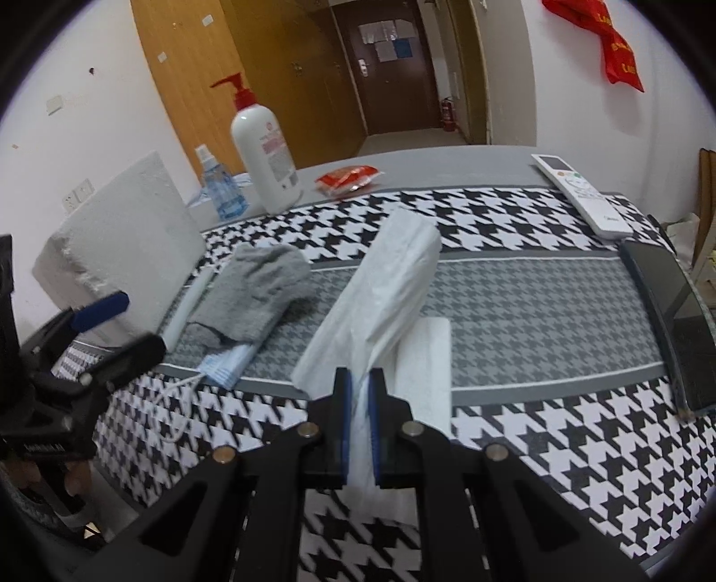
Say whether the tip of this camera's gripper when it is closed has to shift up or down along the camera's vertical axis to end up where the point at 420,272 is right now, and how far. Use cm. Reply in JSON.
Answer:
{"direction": "up", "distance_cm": 5.2}

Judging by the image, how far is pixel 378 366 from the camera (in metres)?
0.12

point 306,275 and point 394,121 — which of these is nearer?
point 306,275

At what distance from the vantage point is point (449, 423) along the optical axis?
11.9 cm

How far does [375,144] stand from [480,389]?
3.34m

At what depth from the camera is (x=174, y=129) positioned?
1.10 metres

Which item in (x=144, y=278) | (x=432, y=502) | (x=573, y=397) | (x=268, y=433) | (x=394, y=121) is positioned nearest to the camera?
(x=432, y=502)

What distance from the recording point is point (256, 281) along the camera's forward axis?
18.5 cm

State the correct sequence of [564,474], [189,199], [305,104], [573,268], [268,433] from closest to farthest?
1. [564,474]
2. [268,433]
3. [573,268]
4. [189,199]
5. [305,104]

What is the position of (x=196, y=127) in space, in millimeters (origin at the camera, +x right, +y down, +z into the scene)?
(-917, -1002, 1106)

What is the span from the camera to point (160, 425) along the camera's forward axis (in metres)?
0.16

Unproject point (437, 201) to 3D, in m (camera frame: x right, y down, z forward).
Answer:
(0.083, -0.107, 0.264)

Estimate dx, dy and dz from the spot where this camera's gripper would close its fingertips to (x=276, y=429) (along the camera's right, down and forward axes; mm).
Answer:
(-49, 36, 15)

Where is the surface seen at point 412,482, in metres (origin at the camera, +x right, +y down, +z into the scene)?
(0.015, 0.050, 0.064)

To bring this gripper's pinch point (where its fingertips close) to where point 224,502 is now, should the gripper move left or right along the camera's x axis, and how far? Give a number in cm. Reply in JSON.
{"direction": "left", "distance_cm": 3.4}

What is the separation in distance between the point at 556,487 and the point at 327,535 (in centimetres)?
11.3

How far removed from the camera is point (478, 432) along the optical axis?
0.384ft

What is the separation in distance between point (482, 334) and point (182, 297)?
300mm

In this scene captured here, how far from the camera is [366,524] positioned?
99 millimetres

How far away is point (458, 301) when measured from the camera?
17.5 centimetres

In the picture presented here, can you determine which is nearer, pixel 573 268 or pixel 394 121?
pixel 573 268

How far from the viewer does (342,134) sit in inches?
88.65

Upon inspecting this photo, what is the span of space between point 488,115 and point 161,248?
2057 mm

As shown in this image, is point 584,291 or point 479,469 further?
point 584,291

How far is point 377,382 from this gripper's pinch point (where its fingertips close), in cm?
2.5

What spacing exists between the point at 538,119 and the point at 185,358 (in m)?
1.35

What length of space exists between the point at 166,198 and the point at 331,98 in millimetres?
2504
